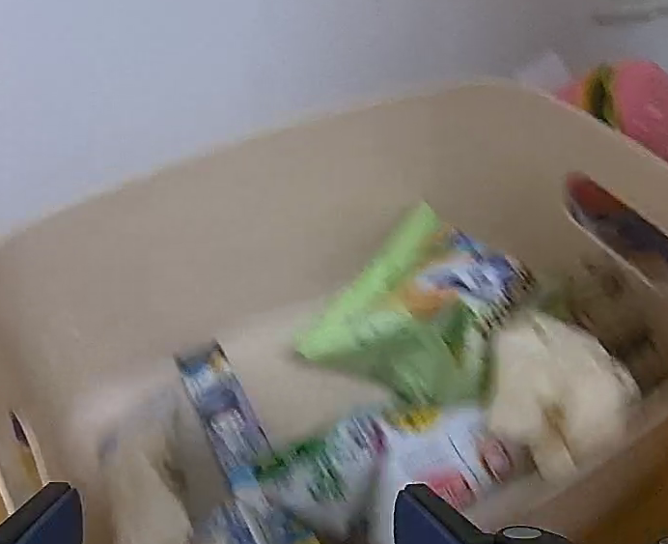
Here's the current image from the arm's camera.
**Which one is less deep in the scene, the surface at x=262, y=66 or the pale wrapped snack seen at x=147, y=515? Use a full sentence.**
Measured from the camera, the closer of the surface at x=262, y=66 and the pale wrapped snack seen at x=147, y=515 is the pale wrapped snack seen at x=147, y=515.

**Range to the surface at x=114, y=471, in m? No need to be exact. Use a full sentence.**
The surface at x=114, y=471 has a depth from the camera of 0.31 metres.

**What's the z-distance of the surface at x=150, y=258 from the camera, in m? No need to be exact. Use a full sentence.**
Looking through the camera, the surface at x=150, y=258 is about 0.32 metres away.

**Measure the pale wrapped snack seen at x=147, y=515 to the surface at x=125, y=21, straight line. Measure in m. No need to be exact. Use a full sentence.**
The distance separating the pale wrapped snack seen at x=147, y=515 and the surface at x=125, y=21 is roughly 0.25 metres.

